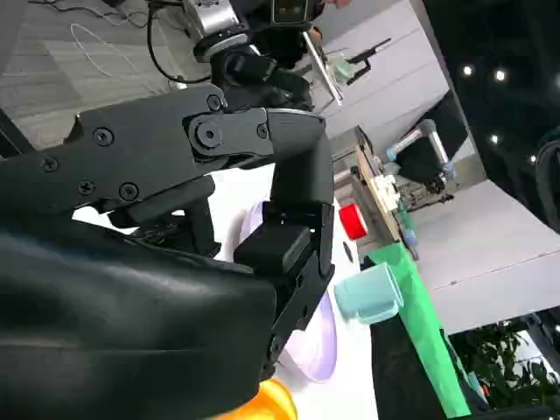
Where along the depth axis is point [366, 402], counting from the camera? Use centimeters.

49.5 centimeters.

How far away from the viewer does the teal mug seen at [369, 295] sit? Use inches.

21.8 inches.

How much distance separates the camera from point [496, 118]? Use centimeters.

357.2 centimeters.

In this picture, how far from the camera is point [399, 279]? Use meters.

1.129 meters.

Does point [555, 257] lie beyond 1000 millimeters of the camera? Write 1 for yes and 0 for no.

1

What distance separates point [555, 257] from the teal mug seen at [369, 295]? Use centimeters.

250.2 centimeters.

